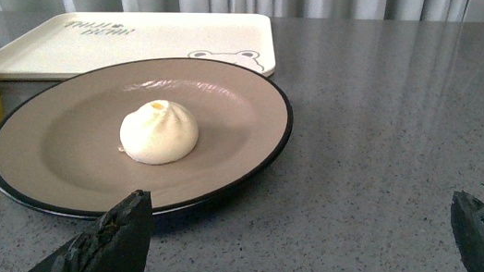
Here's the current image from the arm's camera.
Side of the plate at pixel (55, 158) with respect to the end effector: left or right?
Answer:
left
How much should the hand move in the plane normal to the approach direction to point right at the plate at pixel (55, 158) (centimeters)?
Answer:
16.1 to the left, 8.9 down
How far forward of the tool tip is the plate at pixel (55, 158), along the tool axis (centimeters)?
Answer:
14.1
